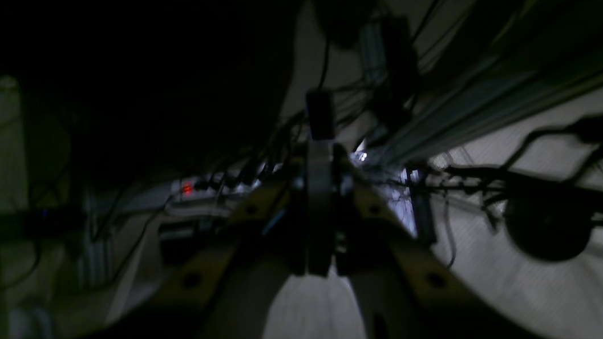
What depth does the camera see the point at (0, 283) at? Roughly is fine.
73 centimeters
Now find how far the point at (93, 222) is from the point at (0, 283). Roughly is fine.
26 centimeters
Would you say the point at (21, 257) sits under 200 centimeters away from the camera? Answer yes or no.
yes
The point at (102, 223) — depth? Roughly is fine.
71 centimeters
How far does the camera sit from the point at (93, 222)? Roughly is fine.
71 centimeters
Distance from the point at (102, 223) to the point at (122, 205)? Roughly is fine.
6 centimeters
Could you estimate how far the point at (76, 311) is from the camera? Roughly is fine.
70 centimeters
